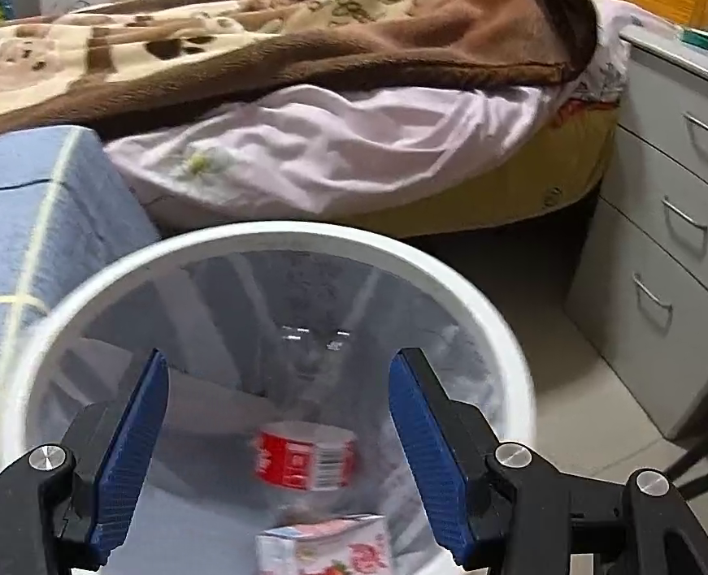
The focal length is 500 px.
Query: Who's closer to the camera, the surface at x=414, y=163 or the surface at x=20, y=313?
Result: The surface at x=20, y=313
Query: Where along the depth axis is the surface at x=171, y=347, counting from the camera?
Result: 30 centimeters
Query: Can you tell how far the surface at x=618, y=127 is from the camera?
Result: 72 centimeters
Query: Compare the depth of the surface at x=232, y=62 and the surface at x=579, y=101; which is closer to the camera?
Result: The surface at x=232, y=62
